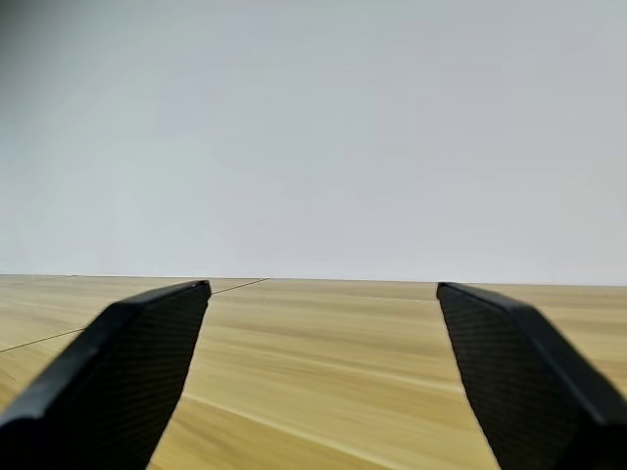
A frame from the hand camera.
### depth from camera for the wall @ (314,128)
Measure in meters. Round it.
0.65 meters.

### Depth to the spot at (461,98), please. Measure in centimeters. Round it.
53 centimeters.

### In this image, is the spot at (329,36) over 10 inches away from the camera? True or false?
True.

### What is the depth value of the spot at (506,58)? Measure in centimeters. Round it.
49 centimeters.

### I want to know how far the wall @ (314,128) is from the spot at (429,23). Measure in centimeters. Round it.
28 centimeters.

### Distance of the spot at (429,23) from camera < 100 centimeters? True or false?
True.

